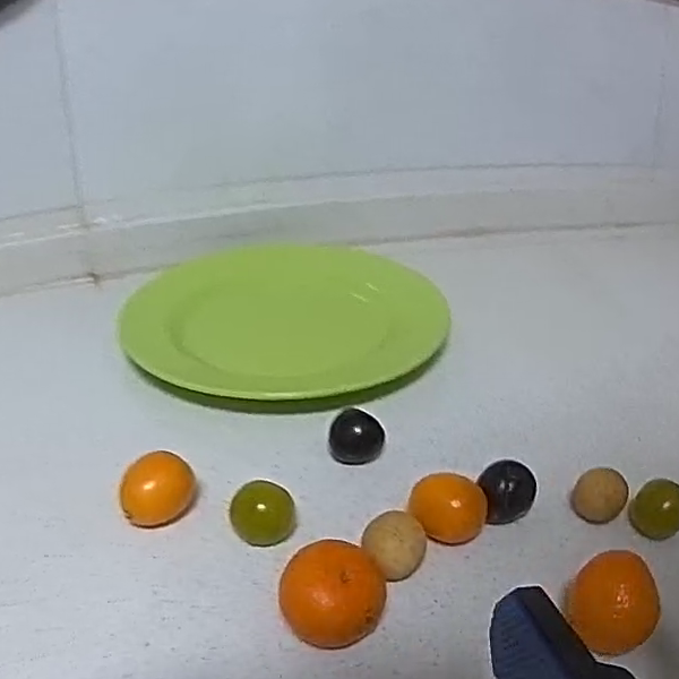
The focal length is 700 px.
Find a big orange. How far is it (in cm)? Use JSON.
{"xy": [333, 587], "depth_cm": 24.3}
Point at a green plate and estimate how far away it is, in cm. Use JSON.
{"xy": [276, 323], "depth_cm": 47.1}
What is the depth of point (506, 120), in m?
0.572
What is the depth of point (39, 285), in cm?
56.9
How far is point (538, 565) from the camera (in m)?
0.281
